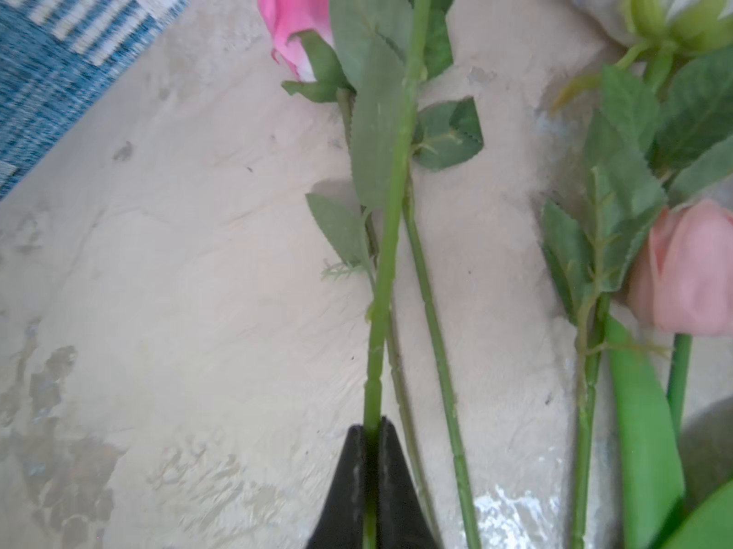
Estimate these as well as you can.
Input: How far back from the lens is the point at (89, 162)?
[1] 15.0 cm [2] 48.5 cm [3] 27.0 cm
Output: [3]
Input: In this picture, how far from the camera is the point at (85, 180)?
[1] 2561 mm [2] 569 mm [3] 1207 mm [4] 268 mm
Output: [4]
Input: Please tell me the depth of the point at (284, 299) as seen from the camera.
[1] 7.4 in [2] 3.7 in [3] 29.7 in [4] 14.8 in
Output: [1]
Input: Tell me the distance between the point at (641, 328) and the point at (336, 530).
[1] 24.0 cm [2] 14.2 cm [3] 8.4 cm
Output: [2]
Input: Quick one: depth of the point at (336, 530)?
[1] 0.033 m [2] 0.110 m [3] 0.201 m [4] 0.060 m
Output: [4]
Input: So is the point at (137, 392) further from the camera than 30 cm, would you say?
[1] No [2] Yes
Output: [1]
